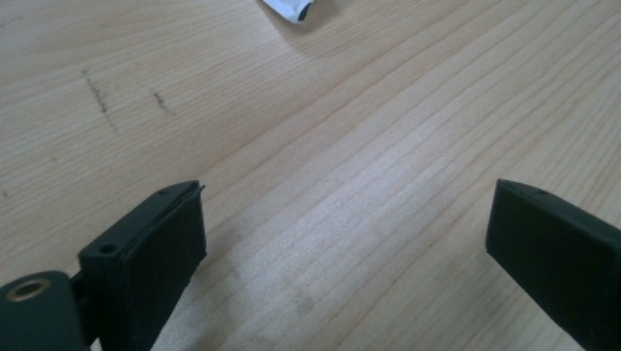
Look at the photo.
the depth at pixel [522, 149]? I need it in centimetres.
12.8 centimetres.
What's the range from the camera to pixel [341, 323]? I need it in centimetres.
9.8 centimetres.
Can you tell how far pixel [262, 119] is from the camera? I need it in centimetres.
13.3 centimetres.
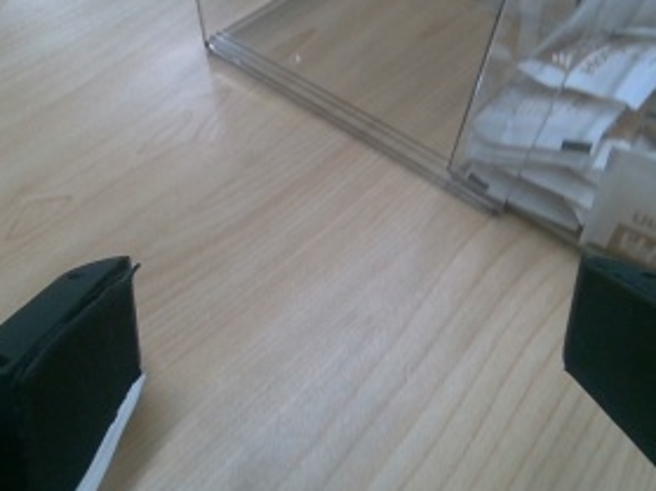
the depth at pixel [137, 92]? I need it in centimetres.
26.3 centimetres.
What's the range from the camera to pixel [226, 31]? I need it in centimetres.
29.0 centimetres.
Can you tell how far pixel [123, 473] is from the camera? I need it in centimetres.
15.7 centimetres.
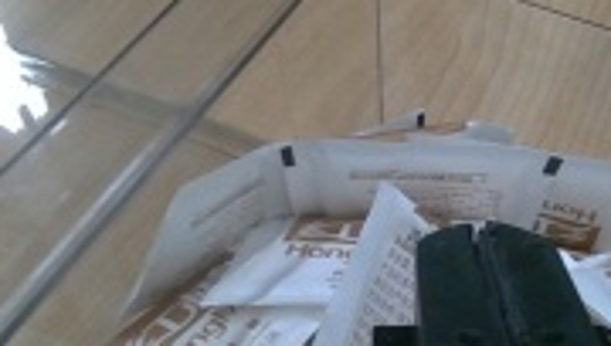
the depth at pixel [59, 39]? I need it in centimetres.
31.4 centimetres.
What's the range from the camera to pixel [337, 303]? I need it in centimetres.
14.8 centimetres.
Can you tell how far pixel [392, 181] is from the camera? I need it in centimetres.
18.9 centimetres.
